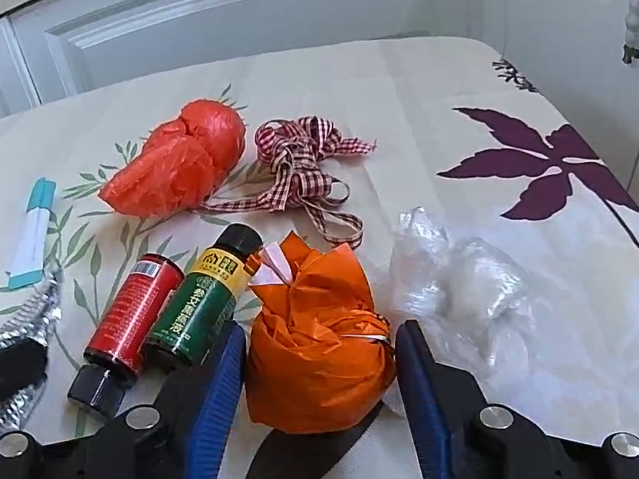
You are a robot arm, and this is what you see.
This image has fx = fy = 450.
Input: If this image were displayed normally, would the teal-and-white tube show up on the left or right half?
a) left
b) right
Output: a
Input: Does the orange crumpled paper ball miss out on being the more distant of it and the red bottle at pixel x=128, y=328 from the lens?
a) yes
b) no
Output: a
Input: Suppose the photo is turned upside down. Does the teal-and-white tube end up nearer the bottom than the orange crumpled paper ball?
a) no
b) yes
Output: b
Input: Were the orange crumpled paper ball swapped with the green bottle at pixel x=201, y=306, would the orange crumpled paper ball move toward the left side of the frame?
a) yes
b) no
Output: a
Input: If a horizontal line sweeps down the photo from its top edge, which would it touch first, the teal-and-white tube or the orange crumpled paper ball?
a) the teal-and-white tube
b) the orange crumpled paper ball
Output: a
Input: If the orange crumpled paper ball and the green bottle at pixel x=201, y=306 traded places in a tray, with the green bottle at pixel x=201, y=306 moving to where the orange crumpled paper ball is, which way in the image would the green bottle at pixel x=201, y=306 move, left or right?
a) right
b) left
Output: a
